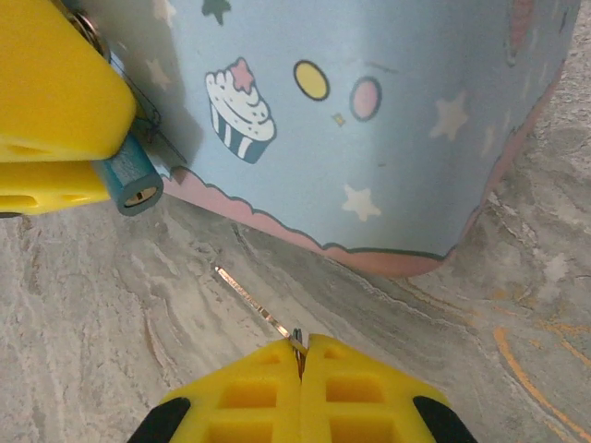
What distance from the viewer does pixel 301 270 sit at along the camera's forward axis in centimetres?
14.1

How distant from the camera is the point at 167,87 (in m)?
0.074

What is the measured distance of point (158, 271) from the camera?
0.166m

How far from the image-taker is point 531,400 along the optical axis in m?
0.097

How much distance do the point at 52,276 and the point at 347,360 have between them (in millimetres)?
181

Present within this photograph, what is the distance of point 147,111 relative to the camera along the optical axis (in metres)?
0.085

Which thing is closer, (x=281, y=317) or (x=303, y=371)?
(x=303, y=371)

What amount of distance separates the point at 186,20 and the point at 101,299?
0.491ft

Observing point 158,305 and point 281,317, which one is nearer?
point 281,317

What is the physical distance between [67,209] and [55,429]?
12.3 centimetres

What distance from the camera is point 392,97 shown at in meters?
0.050

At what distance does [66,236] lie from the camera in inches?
8.00

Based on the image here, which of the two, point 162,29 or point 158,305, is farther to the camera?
point 158,305

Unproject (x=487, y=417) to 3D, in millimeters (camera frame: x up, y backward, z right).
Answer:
(-54, -99, 53)

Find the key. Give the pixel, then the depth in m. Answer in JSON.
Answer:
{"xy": [254, 303], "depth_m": 0.141}

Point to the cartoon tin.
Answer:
[369, 120]

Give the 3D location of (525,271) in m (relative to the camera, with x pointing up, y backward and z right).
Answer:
(-0.016, -0.114, 0.073)

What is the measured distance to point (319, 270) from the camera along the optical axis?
0.139 m

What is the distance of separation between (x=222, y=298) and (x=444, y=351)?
85mm
